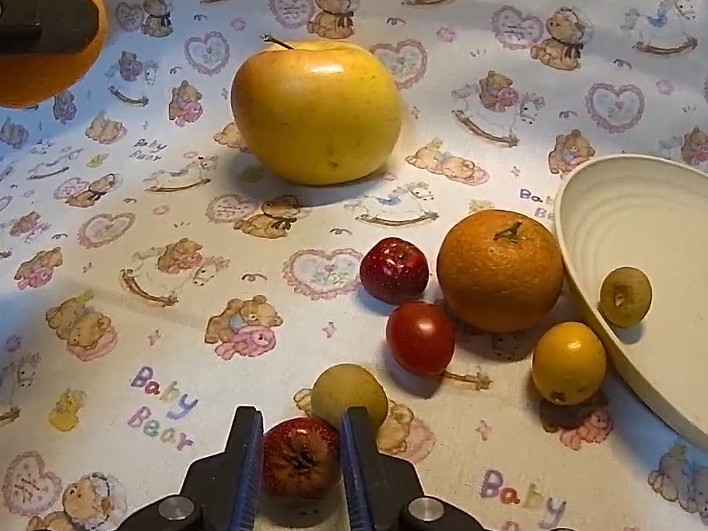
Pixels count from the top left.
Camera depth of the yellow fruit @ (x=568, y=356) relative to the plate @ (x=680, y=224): closer.
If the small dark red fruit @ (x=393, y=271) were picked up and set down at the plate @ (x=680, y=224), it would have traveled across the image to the right.
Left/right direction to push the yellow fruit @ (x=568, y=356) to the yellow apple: left.
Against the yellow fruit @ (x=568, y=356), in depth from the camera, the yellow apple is farther.
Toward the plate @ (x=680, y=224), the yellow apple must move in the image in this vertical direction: down.
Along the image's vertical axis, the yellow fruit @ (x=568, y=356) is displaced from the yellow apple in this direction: down.
